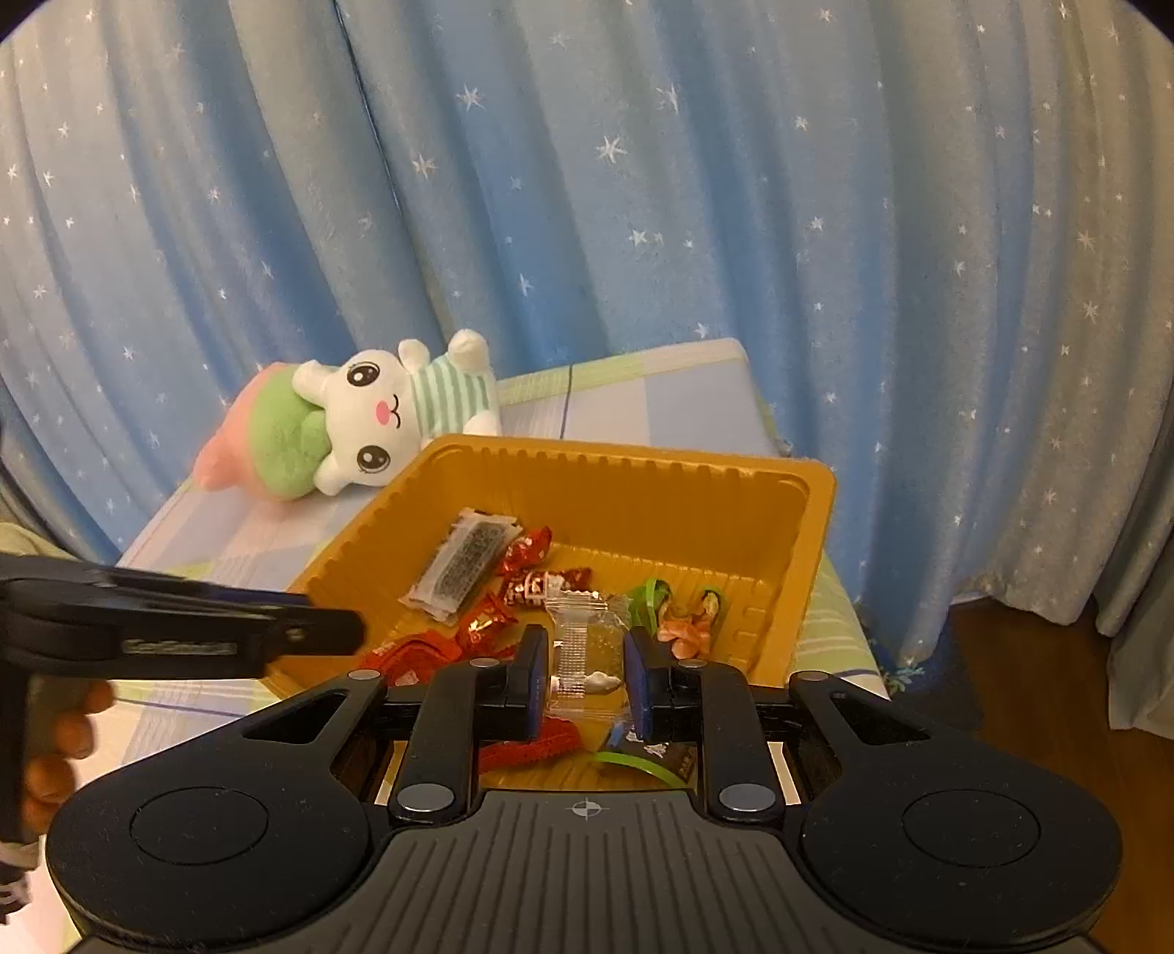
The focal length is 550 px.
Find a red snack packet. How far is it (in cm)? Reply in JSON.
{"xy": [527, 551], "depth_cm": 33.6}
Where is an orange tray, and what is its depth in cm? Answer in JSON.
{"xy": [735, 525], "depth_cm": 28.6}
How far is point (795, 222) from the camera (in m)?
0.56
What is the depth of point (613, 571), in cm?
33.2
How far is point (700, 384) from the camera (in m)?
0.48
